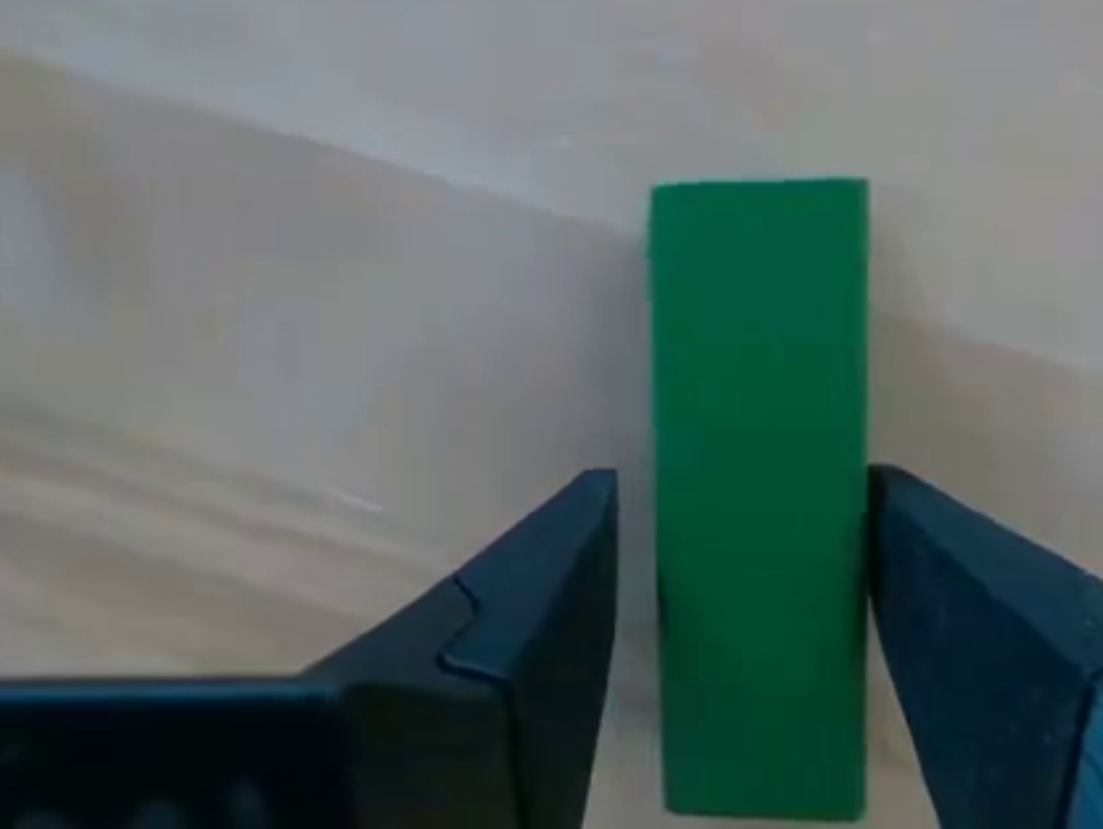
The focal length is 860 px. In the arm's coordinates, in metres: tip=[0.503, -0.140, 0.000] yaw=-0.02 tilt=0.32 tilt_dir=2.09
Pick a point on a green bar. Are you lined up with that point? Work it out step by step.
Green bar: pixel (758, 484)
Where the gripper would land: (758, 499)
Offset right in the image ~ 0.001 m
Offset up in the image ~ 0.006 m
Image right, in the arm's axes = (cos(yaw), sin(yaw)) = (cos(-0.02), sin(-0.02)) = (1.000, -0.020)
Image up, in the arm's axes = (-sin(yaw), cos(yaw)) = (0.020, 1.000)
Move = offset right * image right + offset up * image up = 0.001 * (1.000, -0.020) + 0.006 * (0.020, 1.000) = (0.001, 0.006) m
New position = tip + move = (0.503, -0.140) + (0.001, 0.006) = (0.504, -0.134) m
Length of the move = sqrt(0.001**2 + 0.006**2) = 0.006 m
Lined up (within 0.02 m)? 0.006 < 0.02, so yes
